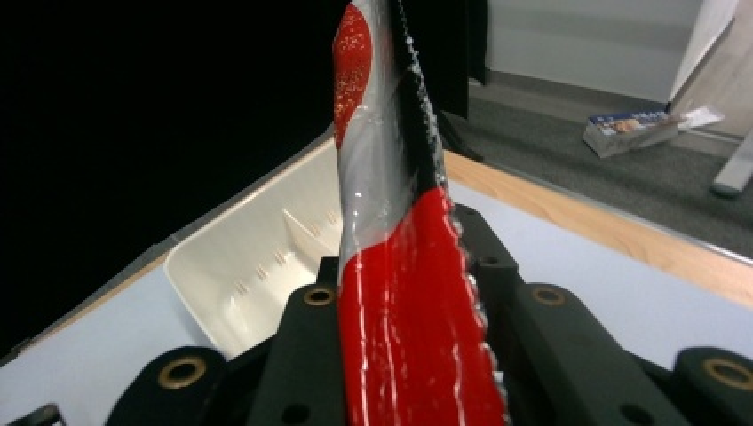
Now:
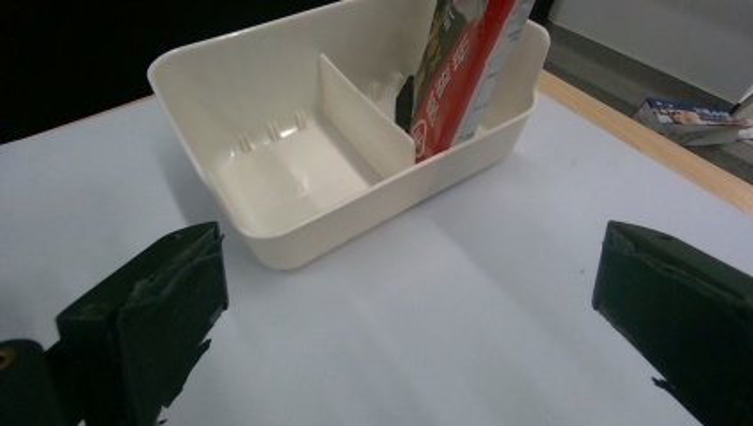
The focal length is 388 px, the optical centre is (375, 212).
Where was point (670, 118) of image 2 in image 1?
[613, 129]
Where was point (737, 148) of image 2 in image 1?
[683, 139]
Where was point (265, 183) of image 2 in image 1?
[262, 317]
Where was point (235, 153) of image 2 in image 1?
[235, 298]
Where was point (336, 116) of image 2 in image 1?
[305, 248]
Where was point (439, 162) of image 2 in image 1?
hidden
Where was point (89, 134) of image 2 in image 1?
[122, 307]
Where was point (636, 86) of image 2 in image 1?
[579, 105]
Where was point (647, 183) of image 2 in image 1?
[546, 244]
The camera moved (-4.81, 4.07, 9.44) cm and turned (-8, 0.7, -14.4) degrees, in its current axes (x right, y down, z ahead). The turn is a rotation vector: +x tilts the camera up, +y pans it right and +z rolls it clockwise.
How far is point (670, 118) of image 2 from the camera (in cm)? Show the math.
Same point in image 1: (613, 129)
Lens distortion: small
With the camera's turn undone = (613, 129) rotated by (8, -0.7, 14.4) degrees = (634, 136)
Disparity in x = 634 - 670 = -36 px
Pixels from centre = 634 - 375 = 259 px
Depth = (focal length × move right - pixels from centre × move ahead) / disparity = (388 × (-4.81) - 259 × 9.44) / (-36) = (-1866.28 - 2444.96) / (-36) = -4311.24 / (-36) = 119.8 cm
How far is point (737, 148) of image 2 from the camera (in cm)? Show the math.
Same point in image 1: (683, 139)
Lens distortion: small
With the camera's turn undone = (683, 139) rotated by (8, -0.7, 14.4) degrees = (697, 163)
Disparity in x = 697 - 737 = -40 px
Pixels from centre = 697 - 375 = 322 px
Depth = (focal length × move right - pixels from centre × move ahead) / disparity = (388 × (-4.81) - 322 × 9.44) / (-40) = (-1866.28 - 3039.68) / (-40) = -4905.96 / (-40) = 122.6 cm
